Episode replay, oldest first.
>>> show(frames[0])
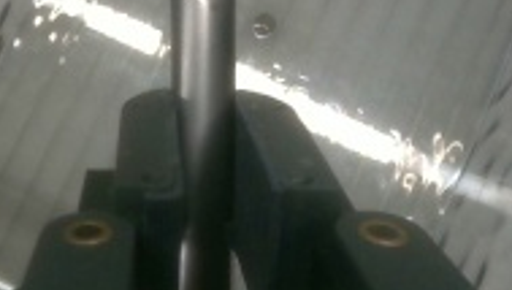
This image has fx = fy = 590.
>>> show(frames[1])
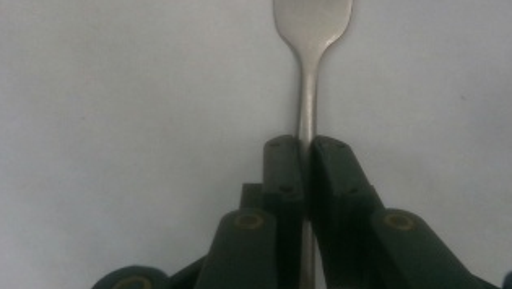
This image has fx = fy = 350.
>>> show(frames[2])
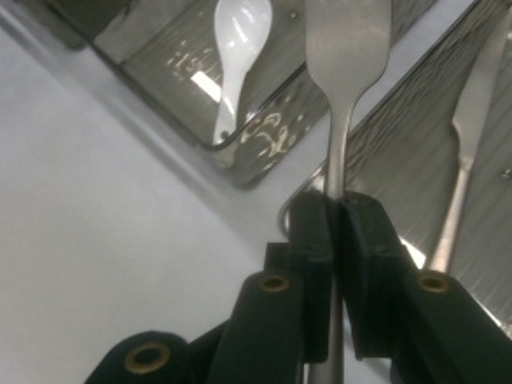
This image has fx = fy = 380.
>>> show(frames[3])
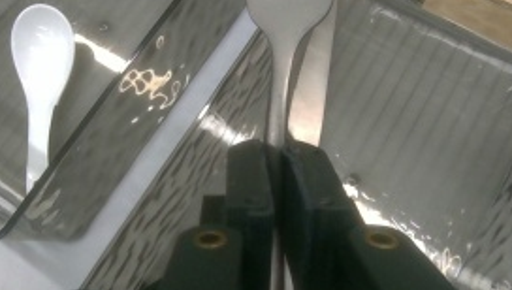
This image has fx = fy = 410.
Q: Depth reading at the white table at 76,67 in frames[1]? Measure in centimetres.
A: 11.4
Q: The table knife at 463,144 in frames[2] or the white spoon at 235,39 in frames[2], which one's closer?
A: table knife
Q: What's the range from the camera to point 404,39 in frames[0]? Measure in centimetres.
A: 20.0
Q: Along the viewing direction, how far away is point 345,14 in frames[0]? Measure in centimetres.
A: 19.9
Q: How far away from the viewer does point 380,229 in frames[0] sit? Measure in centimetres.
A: 7.2
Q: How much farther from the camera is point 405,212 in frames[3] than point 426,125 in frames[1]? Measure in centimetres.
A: 13.4
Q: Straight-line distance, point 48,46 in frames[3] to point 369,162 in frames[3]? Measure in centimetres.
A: 21.5
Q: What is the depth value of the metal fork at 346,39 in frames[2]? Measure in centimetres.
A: 9.1
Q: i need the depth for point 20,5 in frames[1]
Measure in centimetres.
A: 11.4
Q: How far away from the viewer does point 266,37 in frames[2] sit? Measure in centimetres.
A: 27.7
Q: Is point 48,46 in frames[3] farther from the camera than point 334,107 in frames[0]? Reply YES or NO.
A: YES
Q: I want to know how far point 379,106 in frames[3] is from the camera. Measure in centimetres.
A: 25.9
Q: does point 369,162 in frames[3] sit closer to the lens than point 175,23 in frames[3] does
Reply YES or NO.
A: NO
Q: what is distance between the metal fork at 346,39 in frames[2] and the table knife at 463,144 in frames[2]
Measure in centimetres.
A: 19.2
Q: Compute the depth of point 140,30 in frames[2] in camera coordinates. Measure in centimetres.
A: 30.1
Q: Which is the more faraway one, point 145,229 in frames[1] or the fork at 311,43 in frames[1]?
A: point 145,229 in frames[1]
